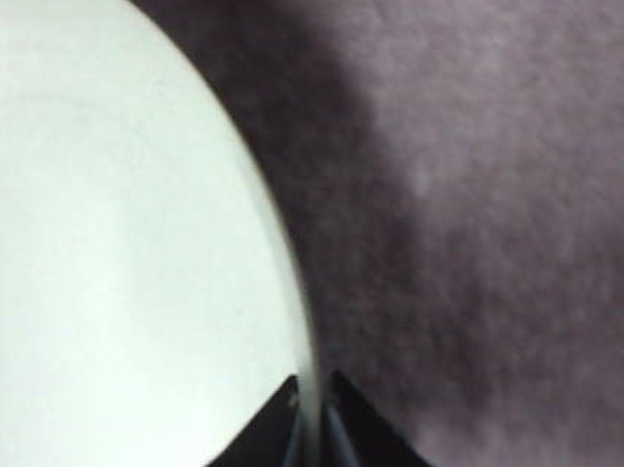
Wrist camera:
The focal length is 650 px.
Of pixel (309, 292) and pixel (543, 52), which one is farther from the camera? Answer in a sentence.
That's pixel (309, 292).

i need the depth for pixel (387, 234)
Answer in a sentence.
It's roughly 13.8 centimeters from the lens.

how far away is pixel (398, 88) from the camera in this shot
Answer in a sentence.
The depth is 13.6 centimeters.

